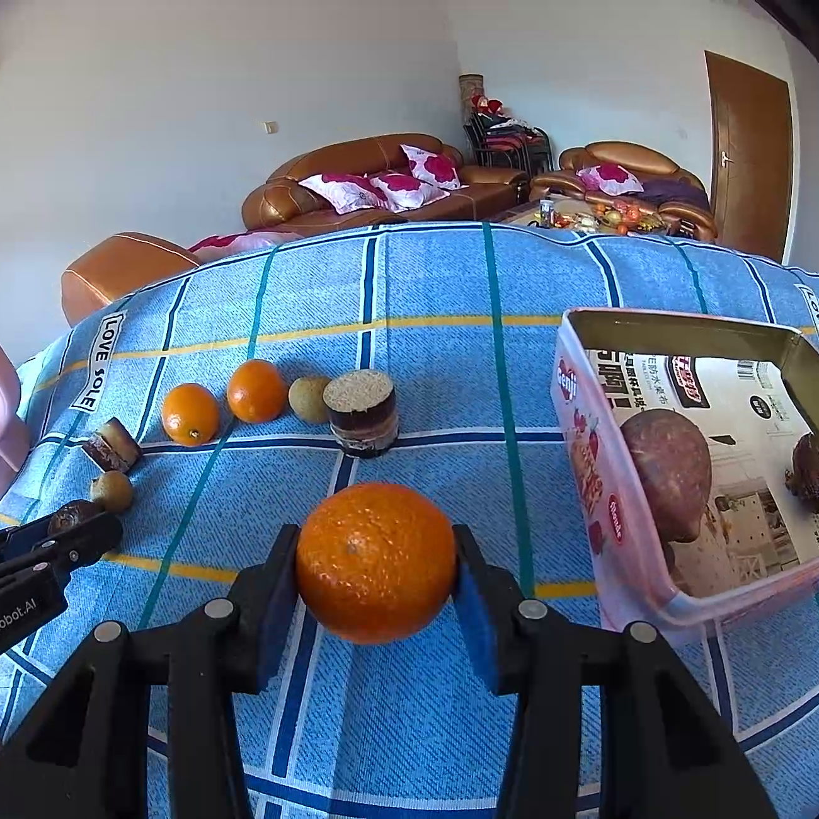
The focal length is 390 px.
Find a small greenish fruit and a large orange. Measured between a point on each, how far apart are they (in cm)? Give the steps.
Small greenish fruit: pixel (309, 399), depth ≈ 19.3 cm
Large orange: pixel (377, 561), depth ≈ 9.1 cm
Offset across the image ≈ 5.9 cm
Depth offset = 19.3 − 9.1 = 10.2 cm
Straight-line distance = √(offset across the image² + depth offset²) = √(5.9² + 10.2²) = 11.8 cm
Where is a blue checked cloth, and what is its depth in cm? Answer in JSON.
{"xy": [418, 303], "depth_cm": 22.4}
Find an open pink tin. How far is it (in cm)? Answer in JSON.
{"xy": [611, 525], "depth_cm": 10.8}
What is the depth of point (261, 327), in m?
0.24
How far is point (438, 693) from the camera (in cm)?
10.1
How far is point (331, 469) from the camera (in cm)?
18.3
